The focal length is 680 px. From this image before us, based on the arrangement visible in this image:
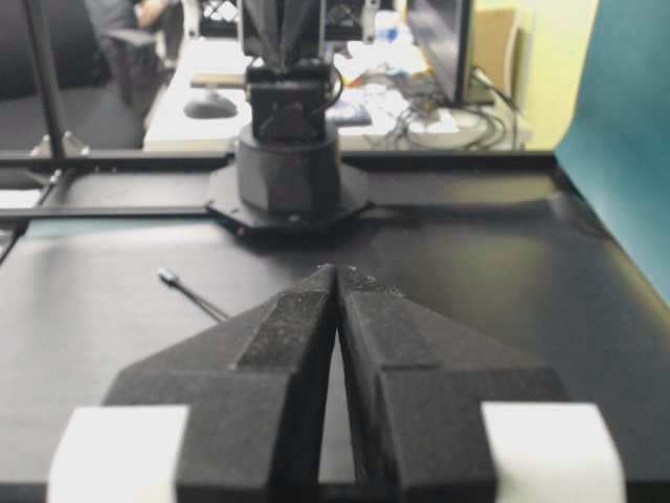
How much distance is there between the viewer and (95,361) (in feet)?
1.911

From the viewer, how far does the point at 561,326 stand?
62.3cm

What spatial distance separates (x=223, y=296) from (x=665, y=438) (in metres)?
0.399

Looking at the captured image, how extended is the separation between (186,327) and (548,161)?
56.3 centimetres

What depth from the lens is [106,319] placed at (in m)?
0.630

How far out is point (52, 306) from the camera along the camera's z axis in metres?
0.646

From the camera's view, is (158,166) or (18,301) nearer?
(18,301)

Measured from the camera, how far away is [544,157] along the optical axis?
0.925 metres

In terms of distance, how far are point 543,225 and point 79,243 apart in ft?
1.725

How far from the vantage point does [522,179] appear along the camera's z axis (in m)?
0.898

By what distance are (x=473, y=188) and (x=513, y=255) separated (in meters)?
0.170

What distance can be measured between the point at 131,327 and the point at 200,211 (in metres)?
0.216

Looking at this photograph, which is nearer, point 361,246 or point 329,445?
point 329,445

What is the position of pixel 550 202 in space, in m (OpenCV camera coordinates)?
(0.270, -0.072, 0.839)

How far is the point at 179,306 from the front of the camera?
2.122 feet

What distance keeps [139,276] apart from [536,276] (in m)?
0.404

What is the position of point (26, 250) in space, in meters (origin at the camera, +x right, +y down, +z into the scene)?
(-0.329, -0.011, 0.735)

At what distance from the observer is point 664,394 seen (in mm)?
544

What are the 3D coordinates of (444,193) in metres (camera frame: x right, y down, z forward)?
(0.143, -0.086, 0.859)

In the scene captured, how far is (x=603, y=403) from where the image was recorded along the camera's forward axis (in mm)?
536
